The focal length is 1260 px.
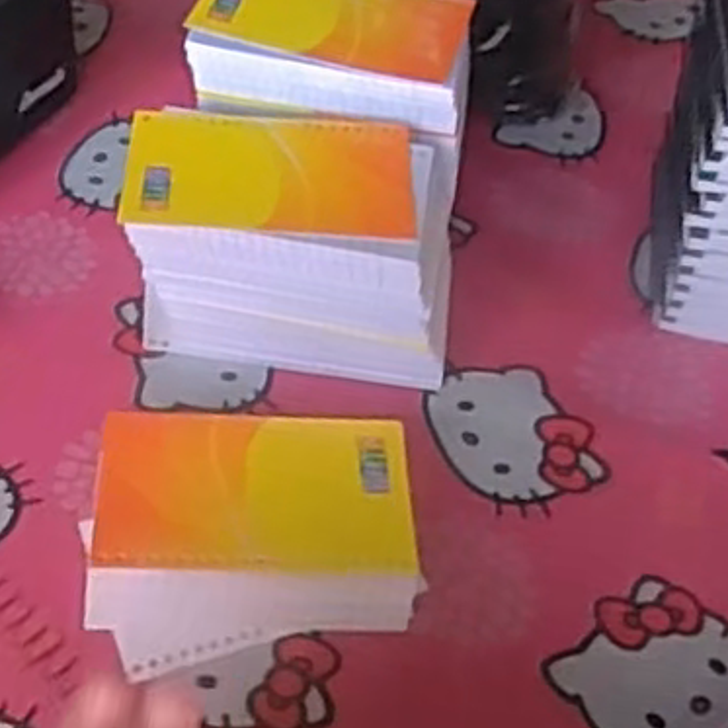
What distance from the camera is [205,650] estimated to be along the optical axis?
0.51 m

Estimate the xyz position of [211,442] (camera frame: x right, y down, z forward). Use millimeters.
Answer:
(-66, 34, 548)

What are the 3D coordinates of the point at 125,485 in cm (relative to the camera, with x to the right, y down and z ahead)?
(-9.9, 5.0, 52.5)

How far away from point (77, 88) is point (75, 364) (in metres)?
0.22

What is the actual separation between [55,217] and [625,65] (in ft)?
1.29

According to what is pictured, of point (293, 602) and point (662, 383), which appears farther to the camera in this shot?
point (662, 383)

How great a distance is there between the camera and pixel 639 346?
0.66m

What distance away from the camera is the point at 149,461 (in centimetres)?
53.5

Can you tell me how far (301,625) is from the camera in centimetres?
52.2

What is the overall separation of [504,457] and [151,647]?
188 mm

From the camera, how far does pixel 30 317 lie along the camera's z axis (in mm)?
623

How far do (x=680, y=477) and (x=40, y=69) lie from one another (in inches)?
16.00

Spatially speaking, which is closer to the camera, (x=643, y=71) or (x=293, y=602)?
(x=293, y=602)

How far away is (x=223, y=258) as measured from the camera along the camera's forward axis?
559mm

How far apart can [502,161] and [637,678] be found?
1.087 feet

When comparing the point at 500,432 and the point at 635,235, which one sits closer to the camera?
the point at 500,432

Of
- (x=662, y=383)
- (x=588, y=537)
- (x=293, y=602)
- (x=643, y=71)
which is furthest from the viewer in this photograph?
(x=643, y=71)

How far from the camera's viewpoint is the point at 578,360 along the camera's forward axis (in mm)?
650

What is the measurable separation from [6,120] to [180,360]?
0.18m

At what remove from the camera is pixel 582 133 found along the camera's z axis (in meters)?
0.77

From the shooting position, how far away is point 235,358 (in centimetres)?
61.9

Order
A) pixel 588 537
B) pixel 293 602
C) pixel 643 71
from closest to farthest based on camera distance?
pixel 293 602
pixel 588 537
pixel 643 71

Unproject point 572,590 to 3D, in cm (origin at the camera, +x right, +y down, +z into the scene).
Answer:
(8.9, 9.7, 55.3)
